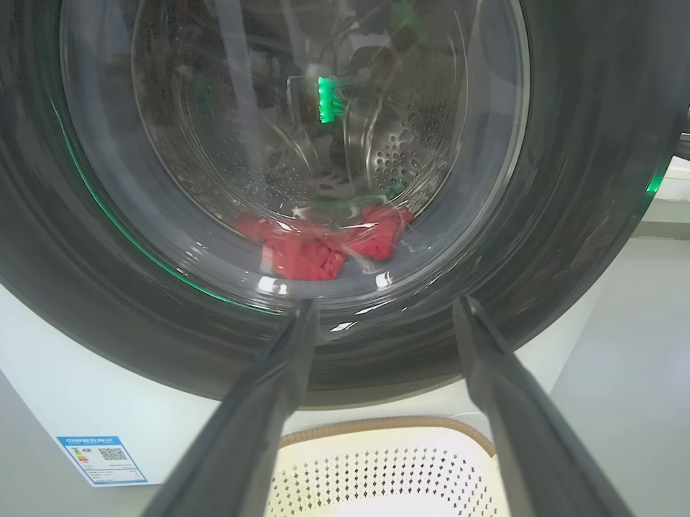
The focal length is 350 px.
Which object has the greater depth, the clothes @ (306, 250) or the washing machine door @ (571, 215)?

the clothes

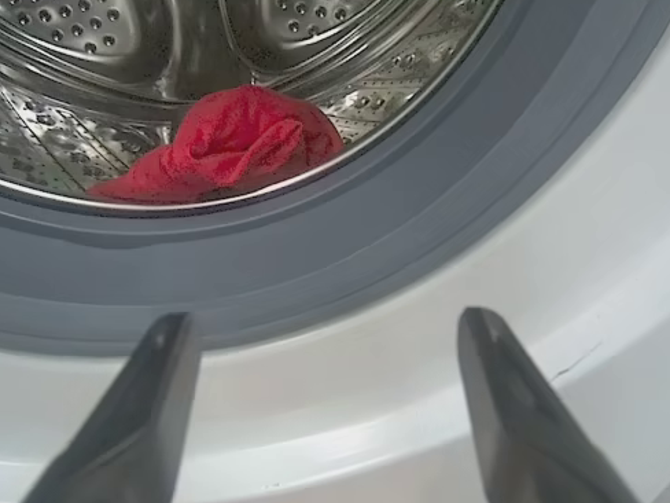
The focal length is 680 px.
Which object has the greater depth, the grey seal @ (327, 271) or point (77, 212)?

point (77, 212)

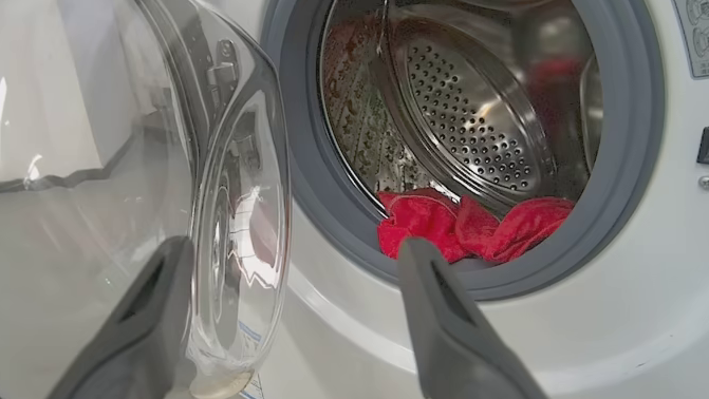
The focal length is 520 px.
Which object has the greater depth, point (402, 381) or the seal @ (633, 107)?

point (402, 381)

